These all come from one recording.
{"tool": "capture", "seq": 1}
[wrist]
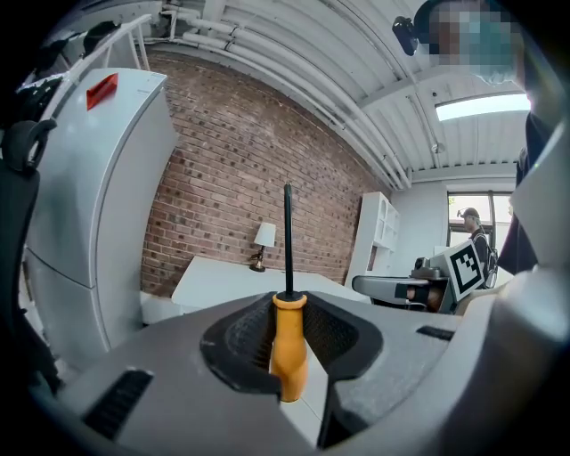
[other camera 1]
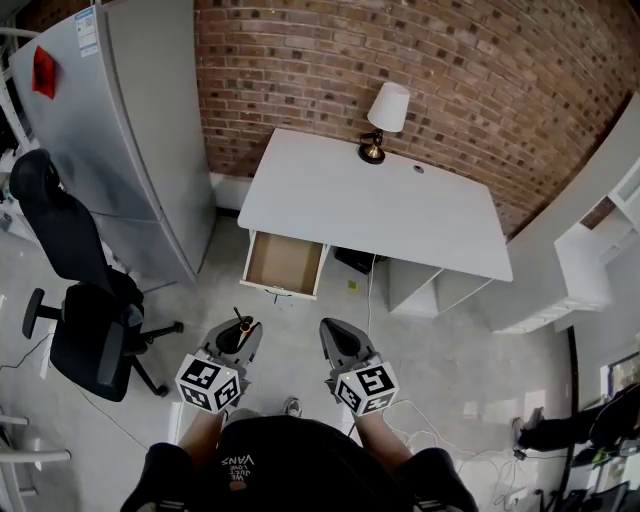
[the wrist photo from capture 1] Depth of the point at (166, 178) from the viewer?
0.8 meters.
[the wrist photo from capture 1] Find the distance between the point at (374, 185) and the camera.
2.1 meters.
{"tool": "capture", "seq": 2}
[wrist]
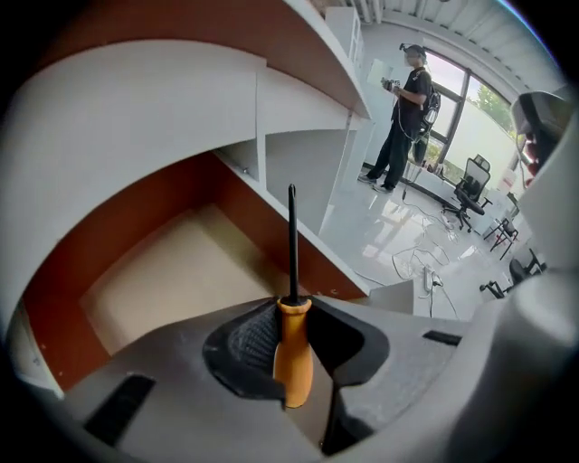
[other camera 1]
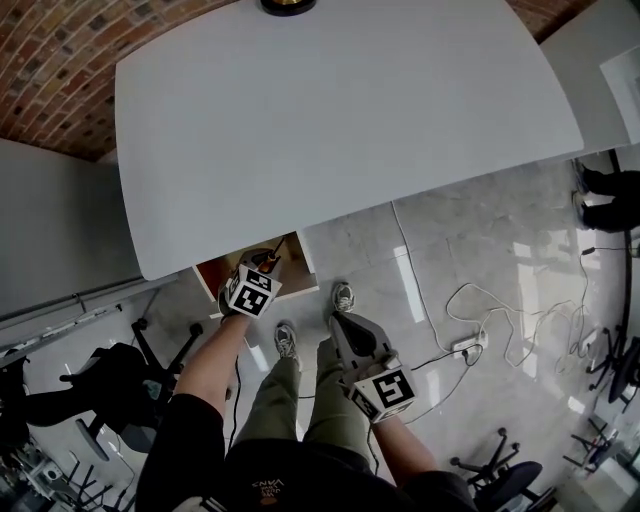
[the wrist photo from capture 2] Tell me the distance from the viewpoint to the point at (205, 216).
0.2 meters.
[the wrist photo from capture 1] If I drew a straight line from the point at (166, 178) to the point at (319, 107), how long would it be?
1.7 meters.
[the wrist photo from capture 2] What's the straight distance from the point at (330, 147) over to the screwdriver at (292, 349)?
0.7 meters.
